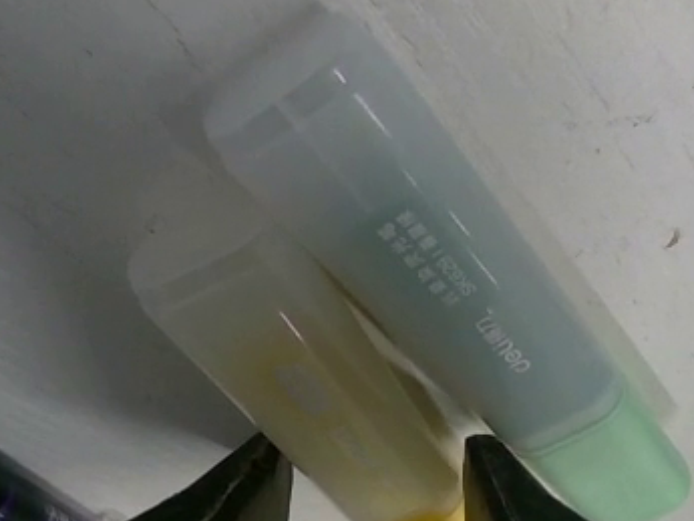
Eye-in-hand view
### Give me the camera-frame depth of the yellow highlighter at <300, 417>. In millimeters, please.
I'd say 124 mm.

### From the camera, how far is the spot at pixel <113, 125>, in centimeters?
Approximately 10.1 cm.

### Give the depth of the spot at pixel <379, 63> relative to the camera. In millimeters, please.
Its depth is about 98 mm.

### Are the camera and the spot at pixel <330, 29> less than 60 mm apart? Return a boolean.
False

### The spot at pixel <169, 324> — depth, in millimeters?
About 112 mm.

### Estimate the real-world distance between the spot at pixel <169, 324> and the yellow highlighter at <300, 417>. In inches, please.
Looks like 1.0 in.

